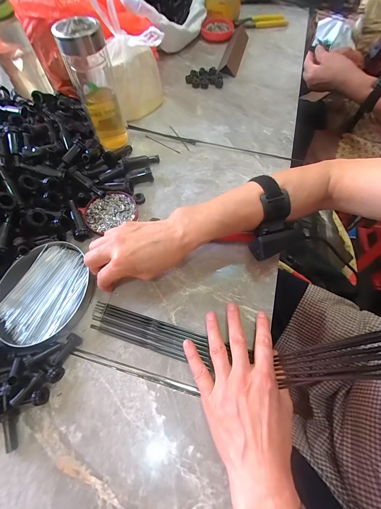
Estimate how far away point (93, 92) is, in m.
0.347
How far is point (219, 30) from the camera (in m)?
0.660
